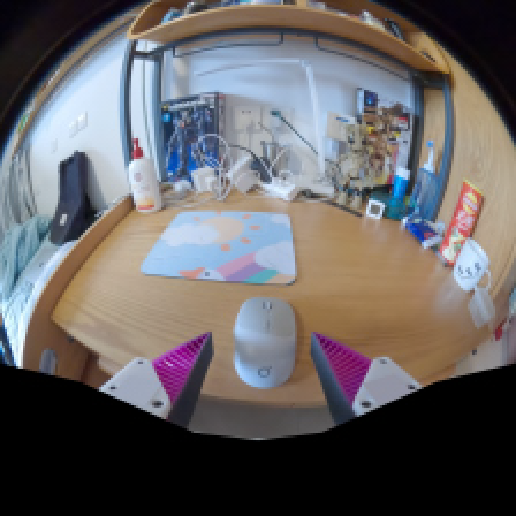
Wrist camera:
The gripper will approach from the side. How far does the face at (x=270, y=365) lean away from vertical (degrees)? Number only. 50
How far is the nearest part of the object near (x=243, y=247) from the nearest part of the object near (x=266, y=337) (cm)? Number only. 5.5
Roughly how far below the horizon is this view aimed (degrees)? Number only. 40
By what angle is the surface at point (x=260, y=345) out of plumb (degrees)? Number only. 78
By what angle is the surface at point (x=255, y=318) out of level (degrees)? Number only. 11
